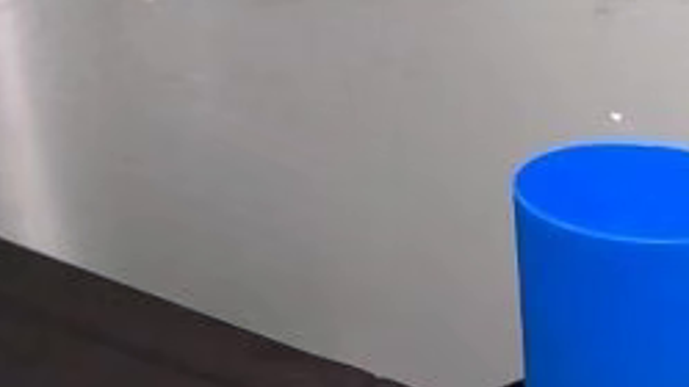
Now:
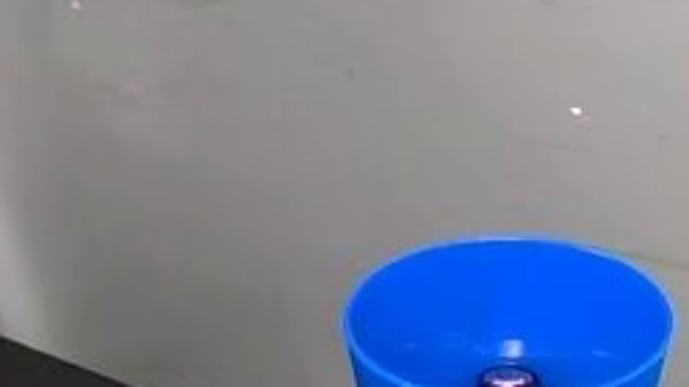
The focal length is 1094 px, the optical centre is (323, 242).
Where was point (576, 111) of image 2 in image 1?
[617, 117]
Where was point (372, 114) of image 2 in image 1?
[424, 112]
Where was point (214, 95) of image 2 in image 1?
[274, 88]
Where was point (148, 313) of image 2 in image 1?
[184, 295]
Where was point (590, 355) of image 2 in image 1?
out of view
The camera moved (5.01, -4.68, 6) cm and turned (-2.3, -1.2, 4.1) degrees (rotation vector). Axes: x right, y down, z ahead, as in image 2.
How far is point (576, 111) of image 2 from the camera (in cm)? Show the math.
Same point in image 1: (617, 117)
Lens distortion: small
With the camera's turn undone = (617, 117) rotated by (2.3, 1.2, -4.1) degrees = (632, 50)
Disparity in y = 50 − 111 = -61 px
Pixels from centre = 50 − 242 = -192 px
Depth = (focal length × move down − pixels from centre × move ahead) ÷ disparity = (1094 × (-4.68) − (-192) × 6) ÷ (-61) = (-5119.92 − (-1152)) ÷ (-61) = -3967.92 ÷ (-61) = 65.0 cm
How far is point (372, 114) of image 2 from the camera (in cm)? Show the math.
Same point in image 1: (424, 112)
Lens distortion: small
With the camera's turn undone = (424, 112) rotated by (2.3, 1.2, -4.1) degrees = (437, 59)
Disparity in x = 437 − 372 = 65 px
Pixels from centre = 437 − 323 = 114 px
Depth = (focal length × move right − pixels from centre × move ahead) ÷ disparity = (1094 × 5.01 − 114 × 6) ÷ 65 = (5480.94 − 684) ÷ 65 = 4796.94 ÷ 65 = 73.8 cm
